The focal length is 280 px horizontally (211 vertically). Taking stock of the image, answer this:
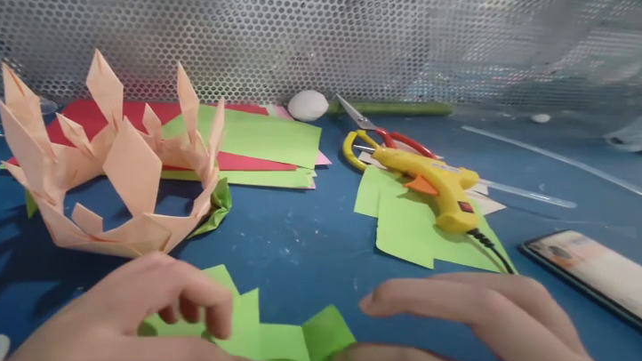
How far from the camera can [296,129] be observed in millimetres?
414

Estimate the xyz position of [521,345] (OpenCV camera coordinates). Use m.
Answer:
(0.059, 0.069, 0.120)

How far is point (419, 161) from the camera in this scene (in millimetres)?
349

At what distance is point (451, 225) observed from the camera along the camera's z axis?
0.974ft

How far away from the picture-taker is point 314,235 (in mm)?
251

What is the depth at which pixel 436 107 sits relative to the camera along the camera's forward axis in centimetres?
58.7

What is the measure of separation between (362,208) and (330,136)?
169 mm

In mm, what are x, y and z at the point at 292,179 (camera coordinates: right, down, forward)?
(-30, -1, 300)

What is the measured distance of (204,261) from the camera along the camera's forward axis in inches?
7.82

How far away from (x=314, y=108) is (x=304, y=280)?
32.3 centimetres

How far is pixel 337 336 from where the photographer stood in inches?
6.25

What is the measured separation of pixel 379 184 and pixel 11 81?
0.332 metres

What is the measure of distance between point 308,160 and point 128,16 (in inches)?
12.84

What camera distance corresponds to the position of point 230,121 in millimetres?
392

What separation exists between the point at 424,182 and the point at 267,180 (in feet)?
0.528

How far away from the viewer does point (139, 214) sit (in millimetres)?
137

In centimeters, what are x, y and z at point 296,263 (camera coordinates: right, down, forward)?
(-2.0, 8.2, 22.3)

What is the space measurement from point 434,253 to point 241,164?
0.651 ft
